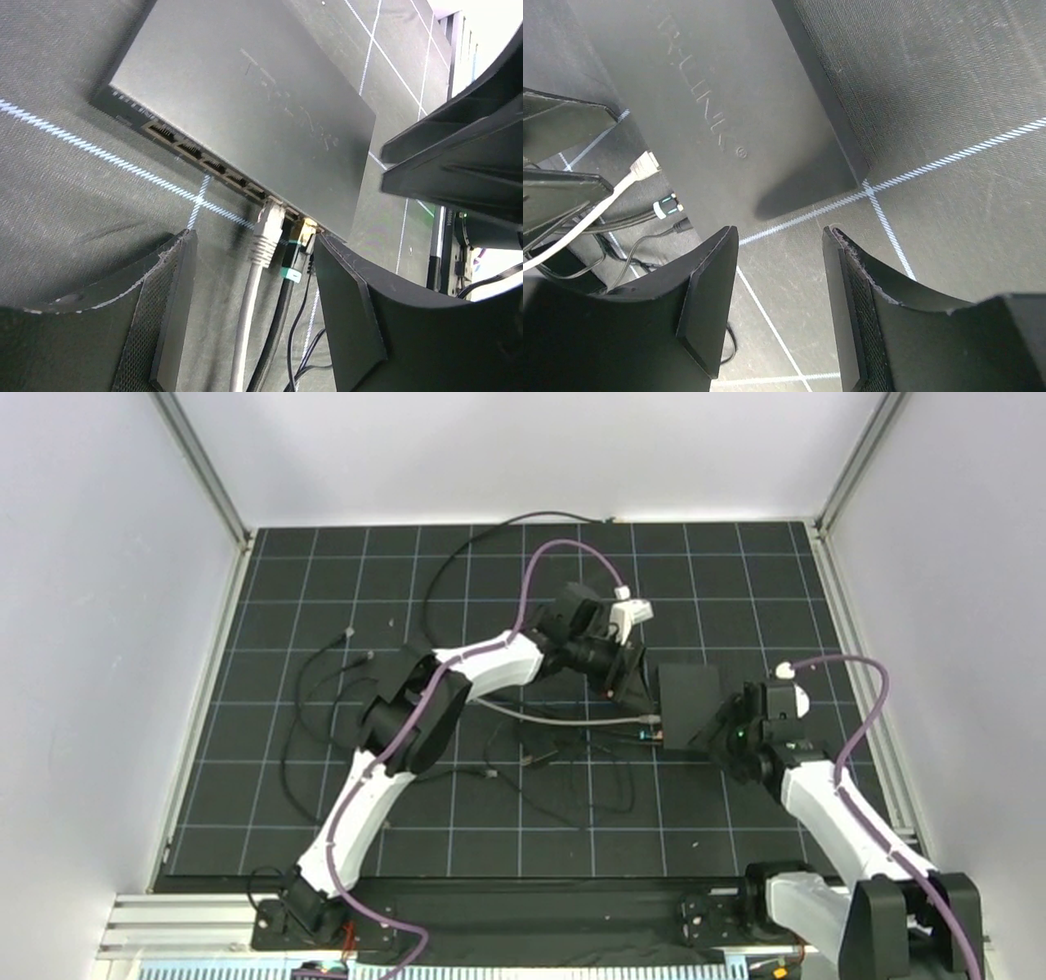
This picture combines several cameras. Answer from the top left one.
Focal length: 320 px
Along the tool axis, the switch ports @ (205, 163) sits beyond the tool tip by 29 millimetres.
The horizontal offset in the image from the tool tip to the switch ports @ (205, 163) is 23 millimetres left.
The Euclidean distance from the gripper fingertips to the black plug @ (293, 263) is 43 millimetres.
